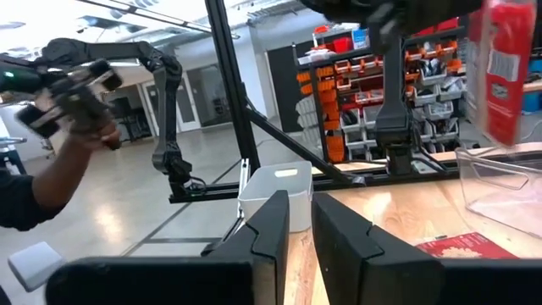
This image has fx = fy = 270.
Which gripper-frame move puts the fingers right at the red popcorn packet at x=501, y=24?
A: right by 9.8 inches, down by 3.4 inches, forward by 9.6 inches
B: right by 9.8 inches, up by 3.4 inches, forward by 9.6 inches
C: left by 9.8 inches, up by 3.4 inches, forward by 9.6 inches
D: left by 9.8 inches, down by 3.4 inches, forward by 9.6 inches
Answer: B
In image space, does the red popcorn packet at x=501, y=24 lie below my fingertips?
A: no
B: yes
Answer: A
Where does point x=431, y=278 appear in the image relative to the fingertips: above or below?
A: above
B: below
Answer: B
